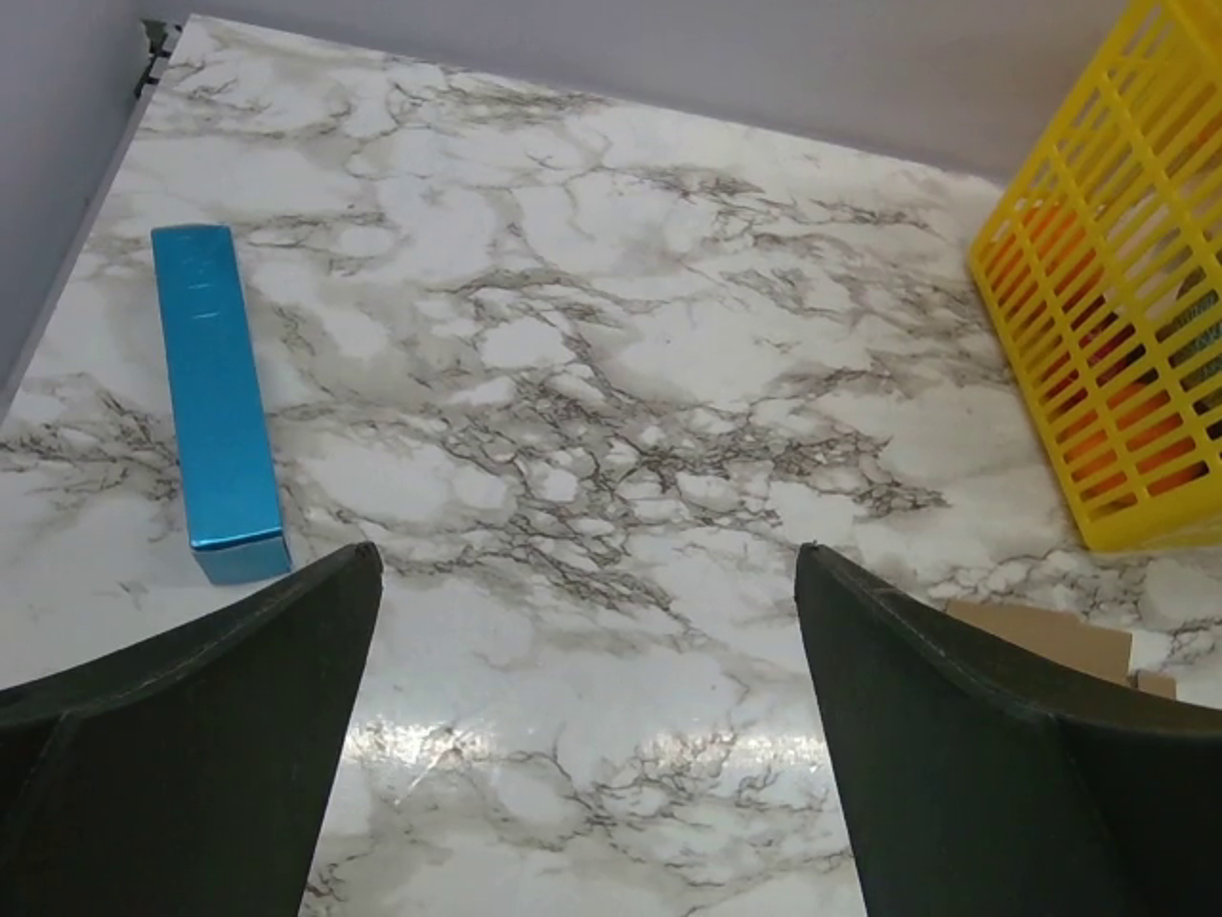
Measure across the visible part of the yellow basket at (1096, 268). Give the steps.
True span ≈ 30.0 cm
Edge pixels: (1095, 60), (1095, 549)
Span in the image = 549 - 60 = 489 px
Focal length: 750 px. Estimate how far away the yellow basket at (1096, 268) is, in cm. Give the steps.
Depth = focal length * true span / span in the image = 750 * 30.0 / 489 = 46.0 cm
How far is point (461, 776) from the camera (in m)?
0.36
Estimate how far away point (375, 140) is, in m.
0.52
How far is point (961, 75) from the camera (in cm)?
58.2
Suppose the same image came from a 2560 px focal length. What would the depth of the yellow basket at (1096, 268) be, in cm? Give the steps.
Depth = focal length * true span / span in the image = 2560 * 30.0 / 489 = 157.1 cm
